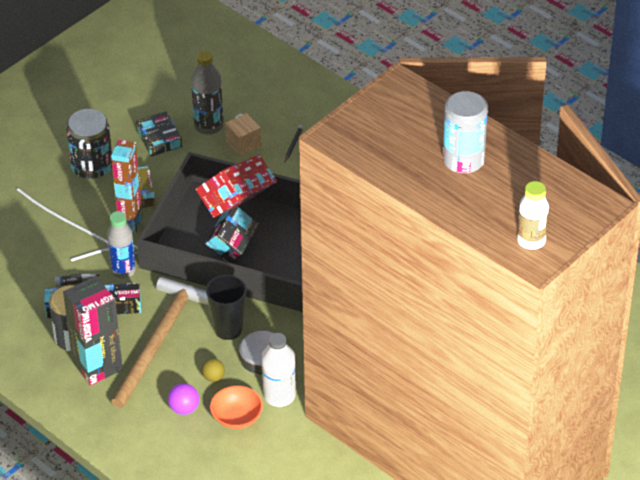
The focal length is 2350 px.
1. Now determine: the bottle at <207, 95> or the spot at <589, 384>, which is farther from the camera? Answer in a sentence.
Comparing the spot at <589, 384> and the bottle at <207, 95>, the more distant object is the bottle at <207, 95>.
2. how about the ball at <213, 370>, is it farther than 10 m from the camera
Nope
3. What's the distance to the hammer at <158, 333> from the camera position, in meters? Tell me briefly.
The hammer at <158, 333> sits 4.38 m from the camera.
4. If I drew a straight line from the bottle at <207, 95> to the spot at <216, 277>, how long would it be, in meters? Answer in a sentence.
The Euclidean distance from the bottle at <207, 95> to the spot at <216, 277> measures 0.50 m.
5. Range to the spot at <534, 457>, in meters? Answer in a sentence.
The camera sees the spot at <534, 457> at a depth of 3.85 m.
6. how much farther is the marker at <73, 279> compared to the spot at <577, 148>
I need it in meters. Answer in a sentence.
Along the optical axis, the marker at <73, 279> is offset behind the spot at <577, 148> by 0.69 m.
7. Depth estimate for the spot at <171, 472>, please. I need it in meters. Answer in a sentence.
Along the camera's viewing axis, the spot at <171, 472> is 4.19 m out.
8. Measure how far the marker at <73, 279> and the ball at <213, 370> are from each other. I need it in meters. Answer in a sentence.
The Euclidean distance from the marker at <73, 279> to the ball at <213, 370> measures 0.37 m.
